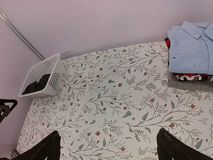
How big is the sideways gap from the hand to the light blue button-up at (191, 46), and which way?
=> For the light blue button-up at (191, 46): 25 cm right.
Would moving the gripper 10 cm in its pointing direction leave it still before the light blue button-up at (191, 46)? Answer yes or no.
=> Yes.
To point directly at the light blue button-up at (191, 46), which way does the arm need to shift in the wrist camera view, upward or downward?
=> Should be up.
